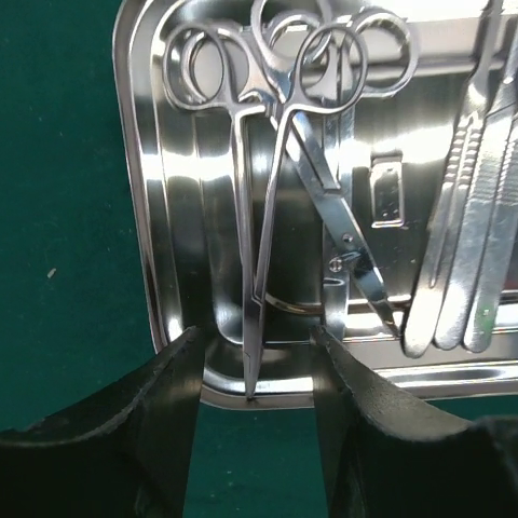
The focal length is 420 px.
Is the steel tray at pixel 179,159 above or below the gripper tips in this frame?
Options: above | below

above

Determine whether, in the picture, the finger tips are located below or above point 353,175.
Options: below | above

below

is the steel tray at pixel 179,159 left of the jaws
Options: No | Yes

Yes

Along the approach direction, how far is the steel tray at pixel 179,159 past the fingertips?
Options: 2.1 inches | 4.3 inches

2.1 inches

